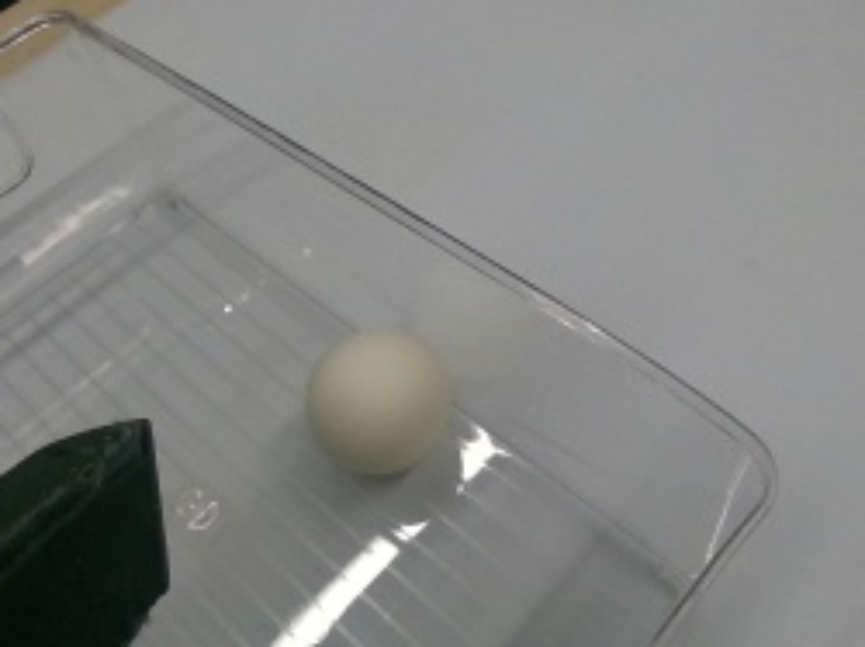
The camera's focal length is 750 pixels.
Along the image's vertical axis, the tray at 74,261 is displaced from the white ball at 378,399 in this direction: up.
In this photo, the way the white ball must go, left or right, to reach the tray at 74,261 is left.
